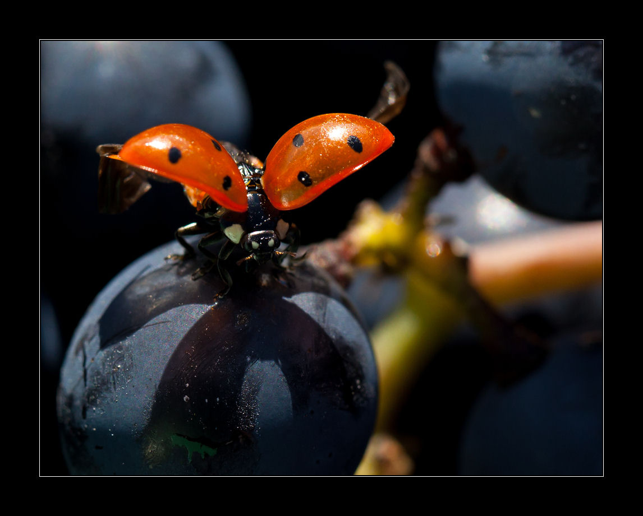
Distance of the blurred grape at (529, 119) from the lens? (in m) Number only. 0.046
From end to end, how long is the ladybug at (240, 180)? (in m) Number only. 0.012
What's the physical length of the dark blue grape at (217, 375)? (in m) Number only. 0.013
